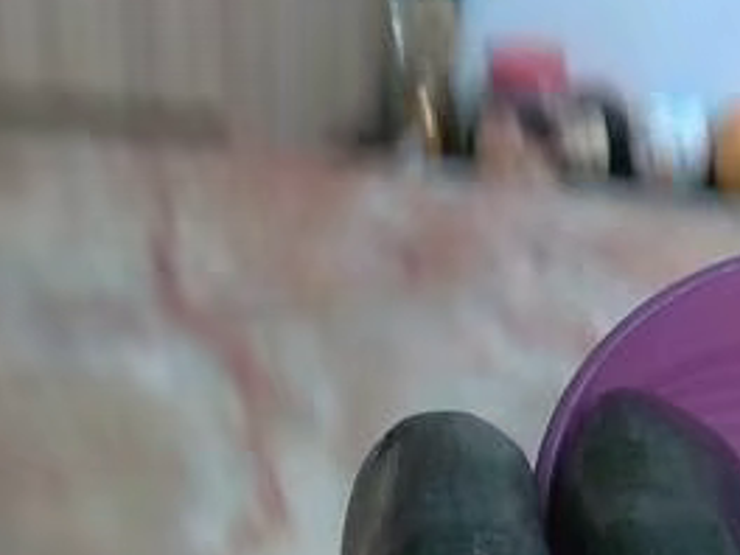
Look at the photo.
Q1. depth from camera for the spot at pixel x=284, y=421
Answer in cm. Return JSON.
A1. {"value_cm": 49.7}

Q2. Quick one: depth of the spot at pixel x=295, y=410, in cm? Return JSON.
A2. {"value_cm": 50.6}

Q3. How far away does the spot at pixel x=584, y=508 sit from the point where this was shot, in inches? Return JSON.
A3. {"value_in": 3.1}

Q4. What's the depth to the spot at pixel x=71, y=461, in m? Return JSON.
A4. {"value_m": 0.459}

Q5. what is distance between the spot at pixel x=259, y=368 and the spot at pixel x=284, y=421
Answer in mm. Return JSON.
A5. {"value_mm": 54}

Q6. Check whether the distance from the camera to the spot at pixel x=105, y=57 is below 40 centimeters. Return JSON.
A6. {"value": false}

